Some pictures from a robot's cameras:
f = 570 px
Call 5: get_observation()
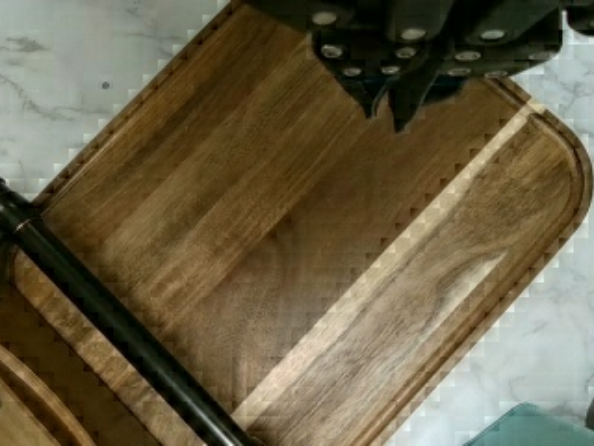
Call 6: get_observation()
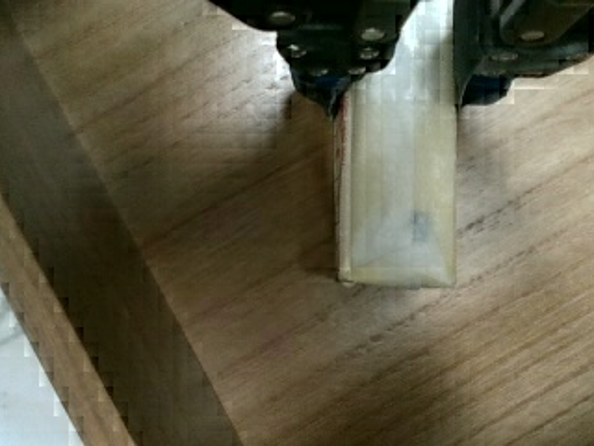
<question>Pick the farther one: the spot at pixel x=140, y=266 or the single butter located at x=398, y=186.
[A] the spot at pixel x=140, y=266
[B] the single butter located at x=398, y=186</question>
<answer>A</answer>
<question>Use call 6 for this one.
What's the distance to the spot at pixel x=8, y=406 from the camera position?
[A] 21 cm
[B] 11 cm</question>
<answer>A</answer>
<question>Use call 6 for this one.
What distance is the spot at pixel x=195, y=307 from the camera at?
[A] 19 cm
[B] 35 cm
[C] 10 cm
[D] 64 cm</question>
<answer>A</answer>
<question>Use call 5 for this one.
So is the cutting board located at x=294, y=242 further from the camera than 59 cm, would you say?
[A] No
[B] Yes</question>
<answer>A</answer>
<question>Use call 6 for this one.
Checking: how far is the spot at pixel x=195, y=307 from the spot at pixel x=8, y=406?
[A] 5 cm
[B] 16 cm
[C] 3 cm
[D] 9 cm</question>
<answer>D</answer>
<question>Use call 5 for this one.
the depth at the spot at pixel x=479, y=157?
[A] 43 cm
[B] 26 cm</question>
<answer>A</answer>
